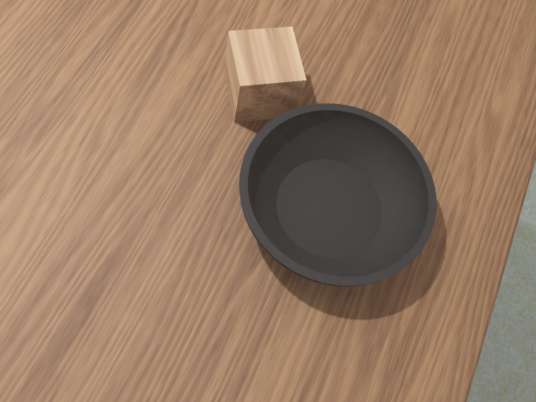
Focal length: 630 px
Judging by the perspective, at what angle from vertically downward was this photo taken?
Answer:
Roughly 26 deg.
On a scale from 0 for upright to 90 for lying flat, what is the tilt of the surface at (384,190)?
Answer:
Roughly 54 deg.
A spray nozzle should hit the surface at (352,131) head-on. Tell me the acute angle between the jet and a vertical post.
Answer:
Roughly 54 deg.
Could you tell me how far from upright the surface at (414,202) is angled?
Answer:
Roughly 33 deg.
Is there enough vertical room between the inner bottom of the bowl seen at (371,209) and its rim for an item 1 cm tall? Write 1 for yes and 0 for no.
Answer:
1
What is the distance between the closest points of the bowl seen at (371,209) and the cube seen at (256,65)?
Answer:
Roughly 1 cm.
